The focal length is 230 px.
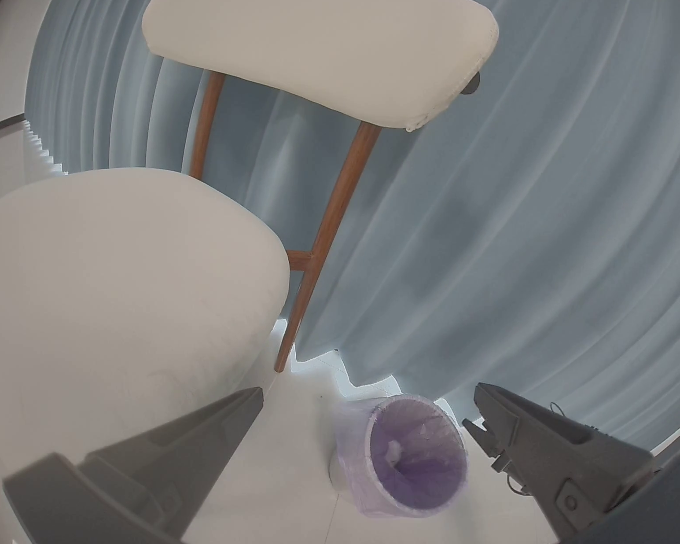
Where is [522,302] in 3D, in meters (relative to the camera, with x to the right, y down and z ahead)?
(0.389, 0.063, 0.394)

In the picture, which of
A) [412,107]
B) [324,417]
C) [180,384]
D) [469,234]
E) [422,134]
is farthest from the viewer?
[324,417]

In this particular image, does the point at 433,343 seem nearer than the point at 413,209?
No

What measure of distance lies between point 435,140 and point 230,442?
39.9 cm

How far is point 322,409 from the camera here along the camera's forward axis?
0.565m

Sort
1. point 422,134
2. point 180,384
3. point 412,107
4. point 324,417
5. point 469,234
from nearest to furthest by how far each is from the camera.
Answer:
point 180,384
point 412,107
point 422,134
point 469,234
point 324,417

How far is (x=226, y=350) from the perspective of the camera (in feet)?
0.497

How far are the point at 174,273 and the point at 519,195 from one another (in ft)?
1.482

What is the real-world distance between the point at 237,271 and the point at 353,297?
0.341 metres

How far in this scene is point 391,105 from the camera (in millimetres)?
173

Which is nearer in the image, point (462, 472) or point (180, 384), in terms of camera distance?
point (180, 384)

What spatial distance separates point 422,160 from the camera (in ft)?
1.057

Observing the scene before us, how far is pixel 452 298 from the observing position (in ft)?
1.507

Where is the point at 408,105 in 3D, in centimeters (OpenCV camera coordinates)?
(5.3, -13.8, 15.7)

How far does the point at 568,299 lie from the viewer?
0.329m

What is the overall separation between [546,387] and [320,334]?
66.5 cm

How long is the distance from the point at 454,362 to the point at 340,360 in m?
0.353

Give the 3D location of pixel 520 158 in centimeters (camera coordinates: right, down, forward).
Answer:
(28.0, -18.3, 27.1)

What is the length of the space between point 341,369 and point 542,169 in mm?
708

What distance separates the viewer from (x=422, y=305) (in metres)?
0.439

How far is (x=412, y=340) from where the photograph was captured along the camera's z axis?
539 mm

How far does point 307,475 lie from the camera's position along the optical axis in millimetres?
419

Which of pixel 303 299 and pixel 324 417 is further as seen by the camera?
pixel 324 417
